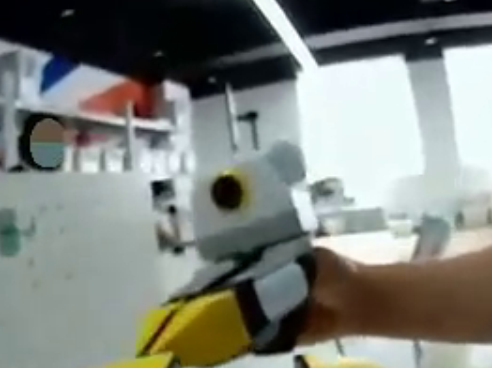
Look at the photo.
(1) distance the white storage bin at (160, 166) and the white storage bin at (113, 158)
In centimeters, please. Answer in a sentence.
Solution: The distance is about 92.6 cm.
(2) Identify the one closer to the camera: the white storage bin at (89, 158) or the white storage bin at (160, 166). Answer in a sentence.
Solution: I'd say the white storage bin at (89, 158).
